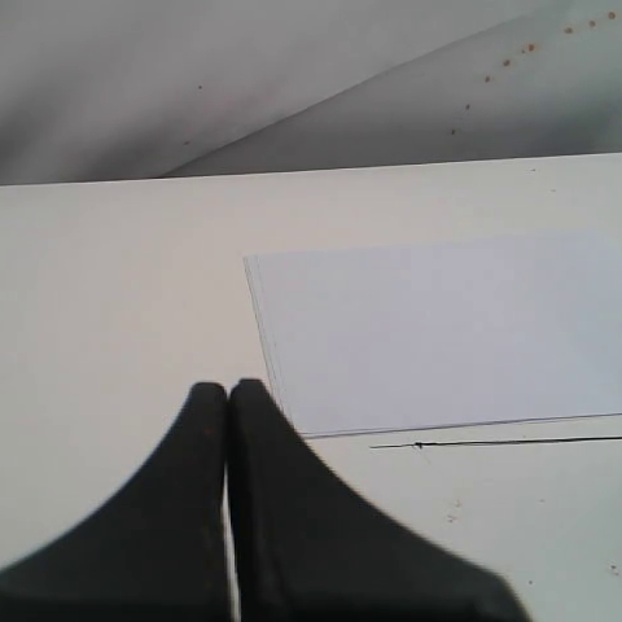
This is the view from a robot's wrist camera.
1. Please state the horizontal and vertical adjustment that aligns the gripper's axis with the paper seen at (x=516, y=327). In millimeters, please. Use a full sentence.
The sideways and vertical offset from the gripper's axis to the paper seen at (x=516, y=327) is 204 millimetres to the right and 115 millimetres down.
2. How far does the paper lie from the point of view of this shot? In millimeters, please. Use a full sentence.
From the viewpoint of this photo, the paper is 448 millimetres away.
